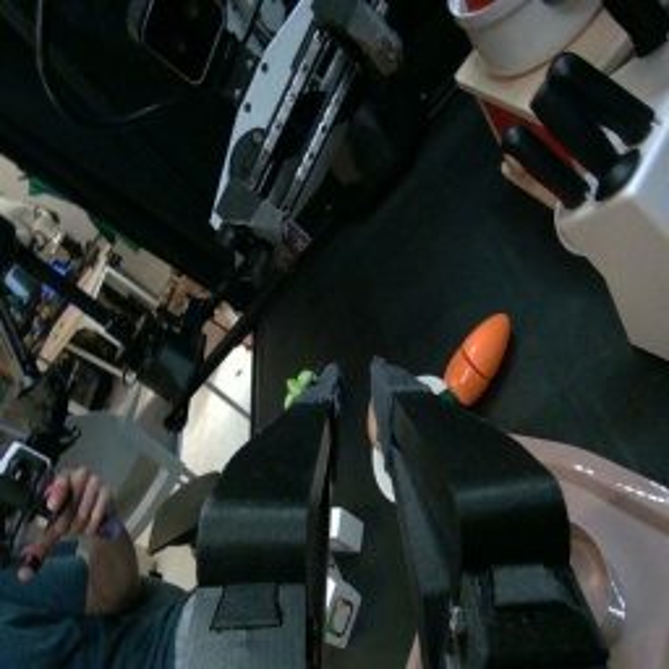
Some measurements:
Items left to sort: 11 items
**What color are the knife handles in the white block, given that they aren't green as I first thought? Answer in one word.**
Black

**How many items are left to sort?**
There are 11 items left to sort.

**Tell me how far it is between the spot at (508, 273) and the orange carrot at (479, 359). I need it in centimetres. Leave out the unit.**
9.7

**Need the farther of the spot at (518, 646) and the spot at (508, 273) from the camera.**
spot at (508, 273)

**Depth reading at the orange carrot at (479, 359) (centimetres)? Leave out the unit.**
36.5

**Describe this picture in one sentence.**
A black two-fingered gripper reaches over a dark table with toy food, a pink tray and a knife block, while a person sits off to the left near another robot arm.

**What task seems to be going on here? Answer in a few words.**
Picking up toy food

